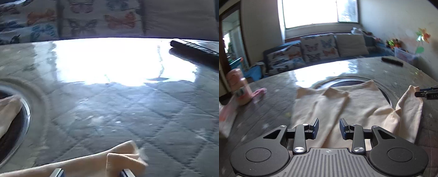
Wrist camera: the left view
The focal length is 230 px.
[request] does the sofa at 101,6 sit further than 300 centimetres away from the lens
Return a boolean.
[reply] False
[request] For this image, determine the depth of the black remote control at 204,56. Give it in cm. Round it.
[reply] About 46 centimetres from the camera.
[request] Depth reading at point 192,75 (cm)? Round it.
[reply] About 40 centimetres from the camera.
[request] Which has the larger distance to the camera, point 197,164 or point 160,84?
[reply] I'd go with point 160,84.
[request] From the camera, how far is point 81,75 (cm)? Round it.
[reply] Estimated at 39 centimetres.
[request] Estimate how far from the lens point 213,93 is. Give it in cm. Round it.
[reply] Somewhere near 35 centimetres.
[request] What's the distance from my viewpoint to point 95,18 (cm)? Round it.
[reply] Around 167 centimetres.
